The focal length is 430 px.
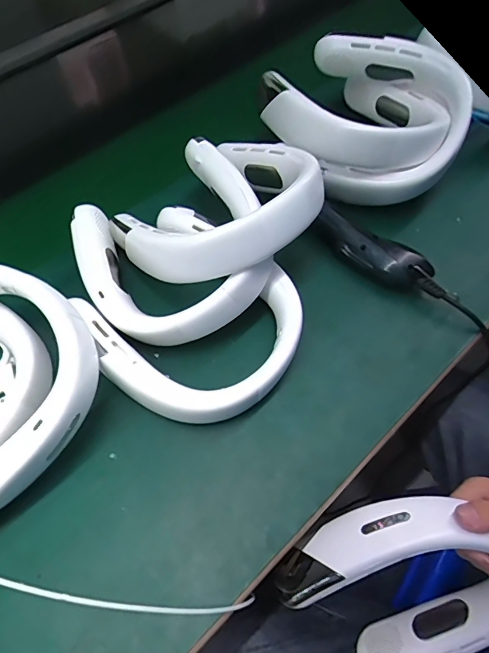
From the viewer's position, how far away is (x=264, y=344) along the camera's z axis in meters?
0.42

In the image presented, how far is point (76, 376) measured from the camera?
0.34 metres

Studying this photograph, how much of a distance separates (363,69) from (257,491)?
490 millimetres

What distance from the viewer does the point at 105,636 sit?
31.7 centimetres

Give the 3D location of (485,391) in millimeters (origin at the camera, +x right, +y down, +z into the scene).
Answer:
(356, 96, 631)

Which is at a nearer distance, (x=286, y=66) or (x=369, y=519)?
(x=369, y=519)

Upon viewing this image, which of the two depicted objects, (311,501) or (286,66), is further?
(286,66)

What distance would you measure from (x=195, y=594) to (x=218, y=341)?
8.55 inches

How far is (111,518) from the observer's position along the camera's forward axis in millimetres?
357

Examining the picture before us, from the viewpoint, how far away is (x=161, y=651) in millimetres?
312

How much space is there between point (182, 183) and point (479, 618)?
22.94 inches

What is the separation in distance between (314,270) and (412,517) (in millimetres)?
262

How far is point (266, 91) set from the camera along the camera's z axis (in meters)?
0.53

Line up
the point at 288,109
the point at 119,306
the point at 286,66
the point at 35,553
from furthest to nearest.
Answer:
1. the point at 286,66
2. the point at 288,109
3. the point at 119,306
4. the point at 35,553

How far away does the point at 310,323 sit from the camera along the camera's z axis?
45.2 centimetres

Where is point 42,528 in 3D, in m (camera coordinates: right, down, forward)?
(-0.164, 0.165, 0.349)

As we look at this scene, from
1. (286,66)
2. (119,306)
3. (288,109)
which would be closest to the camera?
(119,306)

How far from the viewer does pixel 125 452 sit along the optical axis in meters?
0.38

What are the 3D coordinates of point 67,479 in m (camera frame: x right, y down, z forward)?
(-0.152, 0.132, 0.368)

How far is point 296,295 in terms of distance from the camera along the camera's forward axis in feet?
1.33

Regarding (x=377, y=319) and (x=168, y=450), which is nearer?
(x=168, y=450)

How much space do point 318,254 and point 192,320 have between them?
0.611ft

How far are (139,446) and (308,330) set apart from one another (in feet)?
0.66
